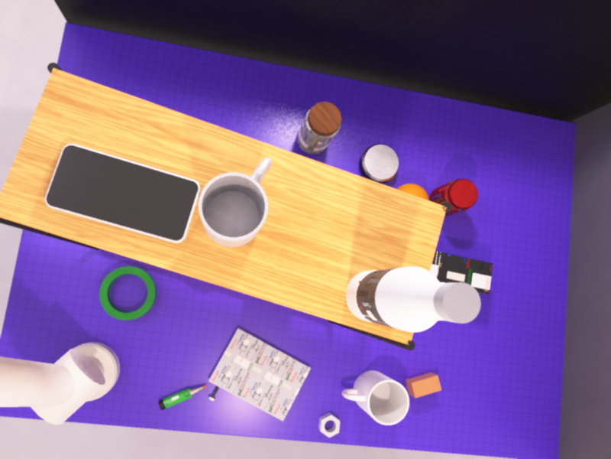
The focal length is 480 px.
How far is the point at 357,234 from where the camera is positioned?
1.937 ft

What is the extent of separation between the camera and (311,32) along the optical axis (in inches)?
37.77

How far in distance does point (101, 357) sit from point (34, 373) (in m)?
0.259

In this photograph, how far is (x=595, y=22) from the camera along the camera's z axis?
816 mm

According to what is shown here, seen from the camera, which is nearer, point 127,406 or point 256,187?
point 256,187

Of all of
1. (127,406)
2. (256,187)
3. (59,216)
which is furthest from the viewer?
(127,406)

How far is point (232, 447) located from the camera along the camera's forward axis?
160.0 cm

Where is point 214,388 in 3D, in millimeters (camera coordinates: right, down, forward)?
(-182, 319, 974)

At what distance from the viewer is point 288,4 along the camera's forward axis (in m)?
0.875

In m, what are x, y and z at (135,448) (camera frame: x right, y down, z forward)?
(-0.545, 0.702, 1.551)

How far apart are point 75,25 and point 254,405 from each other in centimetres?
86.6

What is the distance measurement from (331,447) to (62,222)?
139.3 centimetres

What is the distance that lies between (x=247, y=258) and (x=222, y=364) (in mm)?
473

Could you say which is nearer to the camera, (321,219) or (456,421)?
(321,219)

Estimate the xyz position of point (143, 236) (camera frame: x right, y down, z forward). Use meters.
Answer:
(-0.184, 0.007, 0.549)

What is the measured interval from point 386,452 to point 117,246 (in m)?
1.452

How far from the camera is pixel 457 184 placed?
39.27 inches

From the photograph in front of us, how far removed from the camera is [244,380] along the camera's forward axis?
0.968 m

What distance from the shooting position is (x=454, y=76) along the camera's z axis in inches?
41.79

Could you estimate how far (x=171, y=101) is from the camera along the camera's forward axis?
1.025m

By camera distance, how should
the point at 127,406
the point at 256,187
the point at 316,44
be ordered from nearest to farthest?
the point at 256,187, the point at 127,406, the point at 316,44

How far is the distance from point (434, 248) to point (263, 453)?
1.277 m
